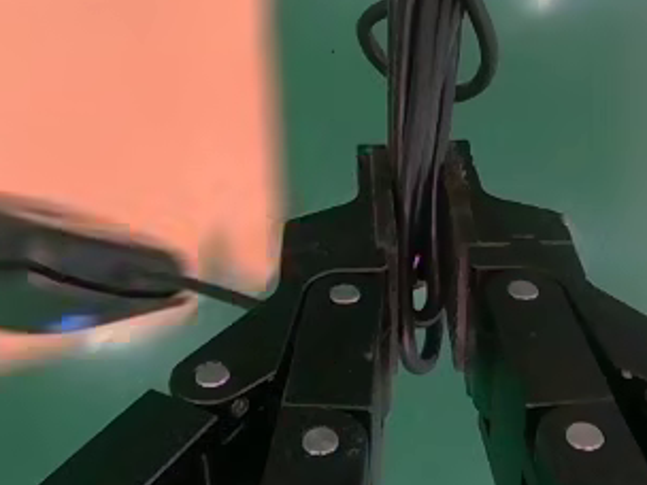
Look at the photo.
the spot at (533,435) depth	9.4 centimeters
d(the spot at (533,435), the spot at (220,424))	3.2 centimeters
sensor-to-spot at (250,441) distance	10.5 centimeters
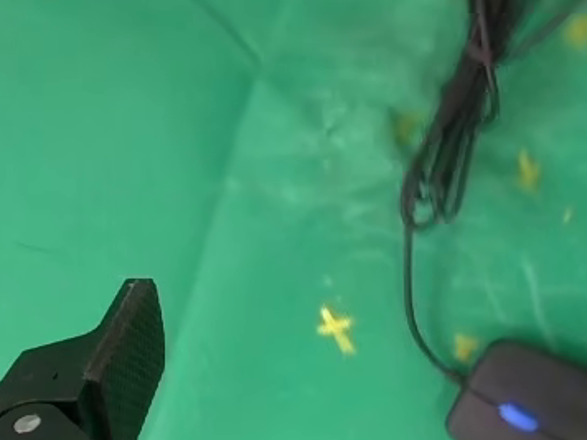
the spot at (541,399) depth	27.7 centimeters
d(the spot at (541,399), the mouse near (551,424))	1.1 centimeters
sensor-to-mouse near (551,424) distance	27.6 centimeters
